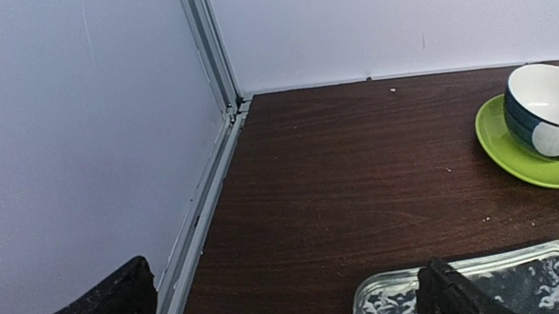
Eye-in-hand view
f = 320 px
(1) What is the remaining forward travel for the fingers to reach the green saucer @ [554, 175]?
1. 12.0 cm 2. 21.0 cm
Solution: 1
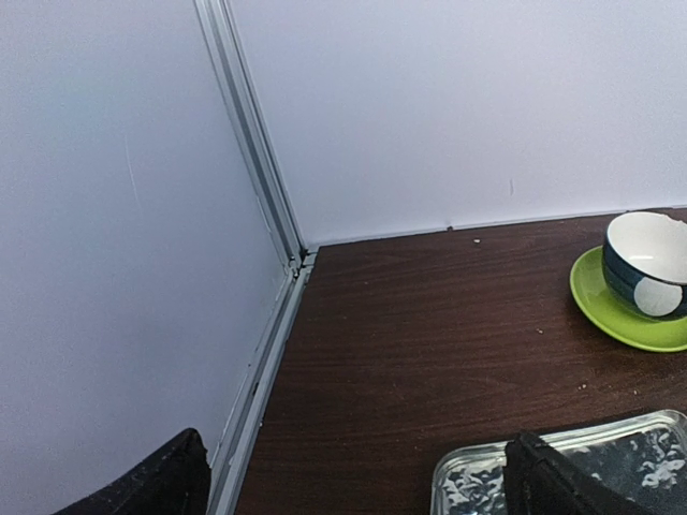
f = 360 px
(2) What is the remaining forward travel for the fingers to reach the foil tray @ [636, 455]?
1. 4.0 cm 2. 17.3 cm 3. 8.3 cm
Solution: 1
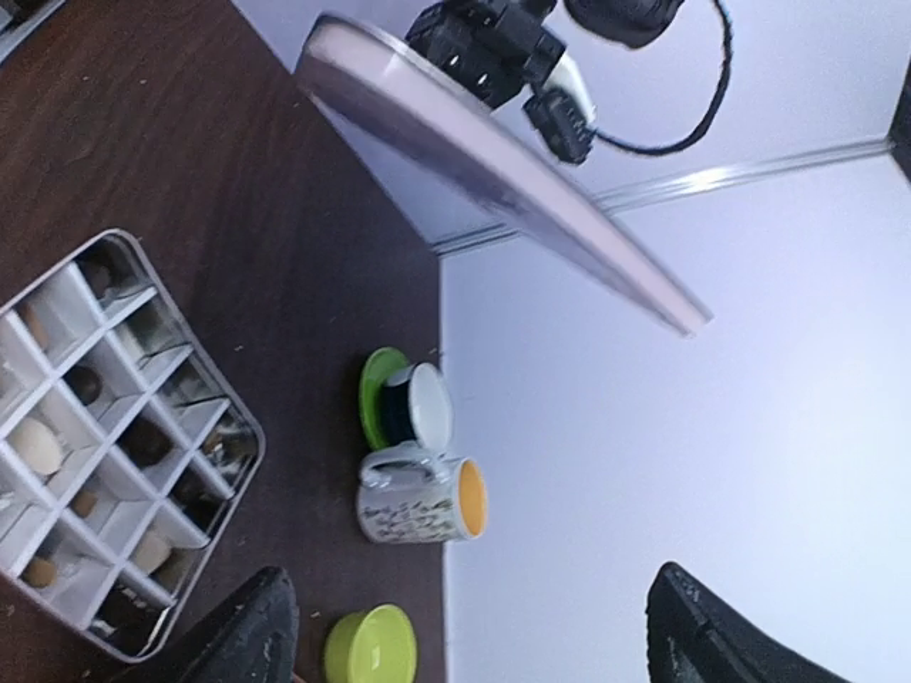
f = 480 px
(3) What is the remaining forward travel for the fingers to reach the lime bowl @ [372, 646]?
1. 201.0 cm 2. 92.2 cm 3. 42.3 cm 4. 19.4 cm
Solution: 4
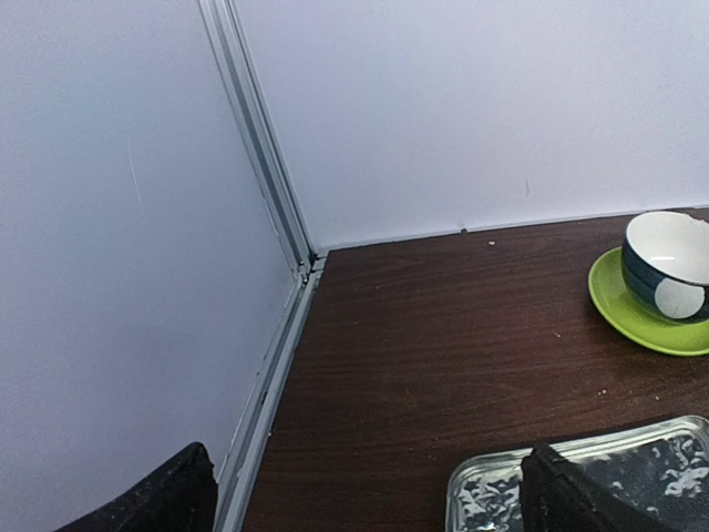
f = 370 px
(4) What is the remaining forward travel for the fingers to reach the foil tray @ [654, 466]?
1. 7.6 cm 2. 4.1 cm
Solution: 2
